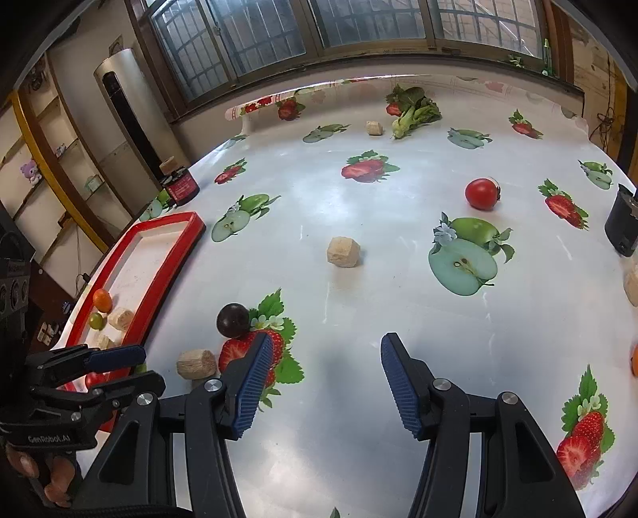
**Question:** Report the depth value at the point at (x=244, y=420). (Unit: meters) Reply in plain English.
**Answer:** 0.071 meters.

**Question:** Report the depth value at the red tomato near (x=481, y=193). (Unit: meters) Reply in plain English.
**Answer:** 0.192 meters.

**Question:** Report the depth value at the plum near (x=232, y=319). (Unit: meters) Reply in plain English.
**Answer:** 0.175 meters.

**Question:** Report the depth value at the point at (x=428, y=229). (Unit: meters) Reply in plain English.
**Answer:** 0.207 meters.

**Question:** Report the depth value at the point at (x=275, y=268). (Unit: meters) Reply in plain English.
**Answer:** 0.224 meters.

**Question:** Report the depth value at the point at (x=458, y=274). (Unit: meters) Reply in plain English.
**Answer:** 0.173 meters.

**Question:** Could you estimate how far the point at (x=130, y=392) is from the camera? (Unit: meters) Reply in plain English.
**Answer:** I'd say 0.096 meters.

**Question:** please estimate depth for the point at (x=492, y=233)
(Unit: meters) Reply in plain English.
**Answer:** I'd say 0.186 meters.

